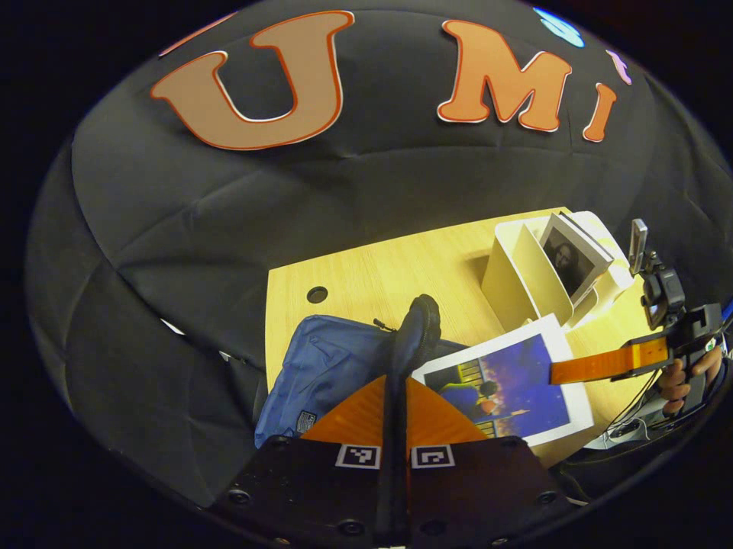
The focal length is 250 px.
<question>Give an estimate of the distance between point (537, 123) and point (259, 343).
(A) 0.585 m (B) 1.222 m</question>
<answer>B</answer>
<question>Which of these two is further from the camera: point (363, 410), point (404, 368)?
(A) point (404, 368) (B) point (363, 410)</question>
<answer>A</answer>
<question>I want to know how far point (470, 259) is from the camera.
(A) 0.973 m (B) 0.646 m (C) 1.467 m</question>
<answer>B</answer>
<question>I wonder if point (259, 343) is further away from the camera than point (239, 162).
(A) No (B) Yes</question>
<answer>B</answer>
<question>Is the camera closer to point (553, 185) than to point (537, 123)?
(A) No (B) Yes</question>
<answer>A</answer>
